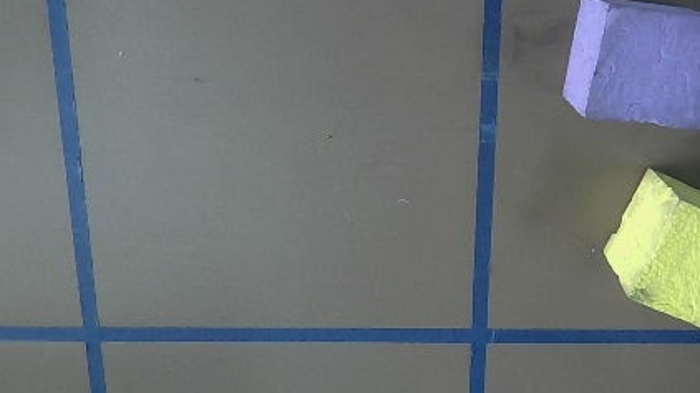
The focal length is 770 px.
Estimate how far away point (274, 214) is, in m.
0.464
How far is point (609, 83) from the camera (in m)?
0.384
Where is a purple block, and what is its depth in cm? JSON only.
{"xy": [644, 57], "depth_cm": 38.1}
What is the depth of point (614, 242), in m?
0.458
